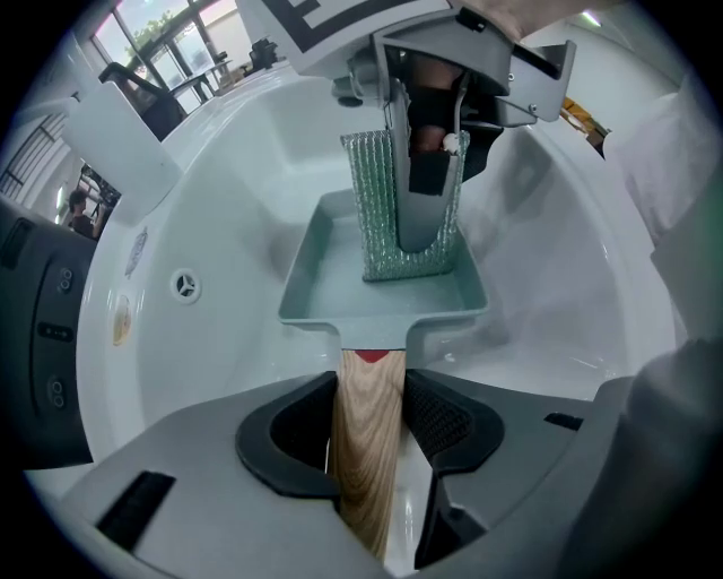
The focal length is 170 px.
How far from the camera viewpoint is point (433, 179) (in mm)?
74

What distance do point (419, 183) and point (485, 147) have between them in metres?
0.092

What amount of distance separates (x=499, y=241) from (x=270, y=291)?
0.279 meters

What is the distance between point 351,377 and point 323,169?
11.98 inches

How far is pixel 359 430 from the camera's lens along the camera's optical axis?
0.070 metres

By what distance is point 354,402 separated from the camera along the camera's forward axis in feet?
0.261

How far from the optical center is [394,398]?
0.080 metres

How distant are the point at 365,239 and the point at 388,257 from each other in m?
0.024

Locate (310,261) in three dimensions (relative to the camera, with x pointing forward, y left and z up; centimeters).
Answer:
(16.3, 5.4, 2.7)

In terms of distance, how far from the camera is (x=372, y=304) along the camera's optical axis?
0.157 metres

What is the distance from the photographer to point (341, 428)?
0.073 meters

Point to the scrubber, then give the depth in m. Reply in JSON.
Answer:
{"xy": [379, 209], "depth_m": 0.114}

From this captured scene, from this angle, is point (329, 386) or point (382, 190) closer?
point (329, 386)

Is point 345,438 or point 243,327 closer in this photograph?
point 345,438

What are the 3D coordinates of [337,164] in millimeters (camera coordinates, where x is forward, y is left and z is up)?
(248, 46, 208)

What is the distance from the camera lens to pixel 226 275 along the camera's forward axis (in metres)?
0.140

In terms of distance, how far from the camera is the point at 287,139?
0.210 meters

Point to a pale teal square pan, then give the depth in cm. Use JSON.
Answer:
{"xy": [384, 297], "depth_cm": 15.9}

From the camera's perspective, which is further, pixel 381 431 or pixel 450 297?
pixel 450 297
